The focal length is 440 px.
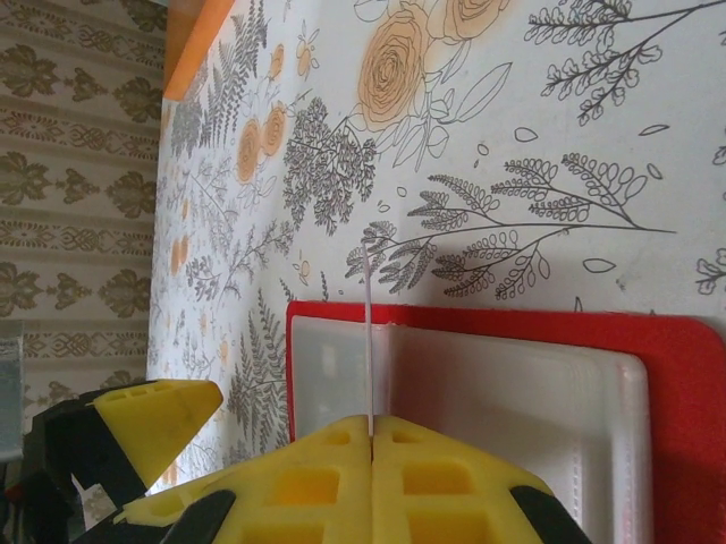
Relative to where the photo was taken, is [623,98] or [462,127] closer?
[623,98]

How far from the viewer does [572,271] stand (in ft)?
0.310

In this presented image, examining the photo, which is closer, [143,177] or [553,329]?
[553,329]

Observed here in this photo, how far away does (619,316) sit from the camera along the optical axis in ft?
0.269

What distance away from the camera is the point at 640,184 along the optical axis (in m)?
0.084

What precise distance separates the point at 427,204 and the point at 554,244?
4.6 centimetres

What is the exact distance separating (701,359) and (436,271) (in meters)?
0.069

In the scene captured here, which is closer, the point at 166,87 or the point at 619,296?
the point at 619,296

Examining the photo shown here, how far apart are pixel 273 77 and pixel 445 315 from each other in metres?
0.191

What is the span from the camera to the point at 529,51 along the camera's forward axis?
0.351 feet

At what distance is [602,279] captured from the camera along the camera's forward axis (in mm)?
89

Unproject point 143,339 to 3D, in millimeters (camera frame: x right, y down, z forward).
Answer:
(-318, 97, 627)

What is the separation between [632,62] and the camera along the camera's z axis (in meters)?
0.087

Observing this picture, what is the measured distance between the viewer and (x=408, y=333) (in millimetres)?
133

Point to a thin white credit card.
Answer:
[369,339]

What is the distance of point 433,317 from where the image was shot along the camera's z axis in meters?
0.125

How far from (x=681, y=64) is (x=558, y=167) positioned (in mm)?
28

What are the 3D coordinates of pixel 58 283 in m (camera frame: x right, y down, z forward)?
(-0.402, 0.016, 0.573)
